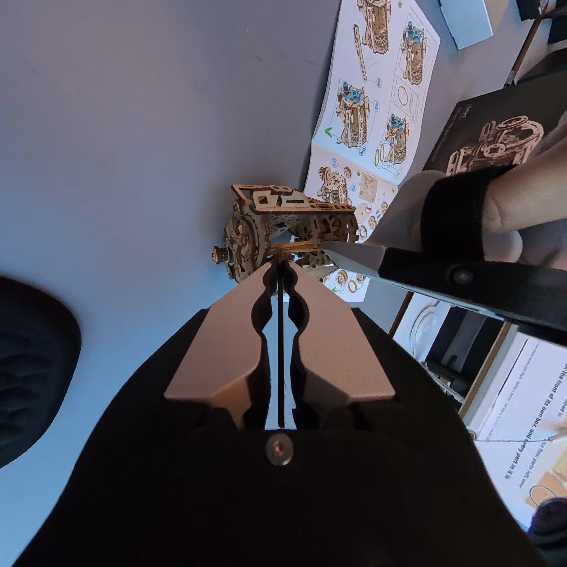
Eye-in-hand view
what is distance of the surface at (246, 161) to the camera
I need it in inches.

7.3 inches

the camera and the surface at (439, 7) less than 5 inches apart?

no

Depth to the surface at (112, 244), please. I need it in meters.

0.155 meters

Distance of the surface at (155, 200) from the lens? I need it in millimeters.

161 millimeters

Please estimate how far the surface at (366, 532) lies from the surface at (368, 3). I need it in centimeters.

32.6 centimeters

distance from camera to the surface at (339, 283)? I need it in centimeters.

28.7 centimeters

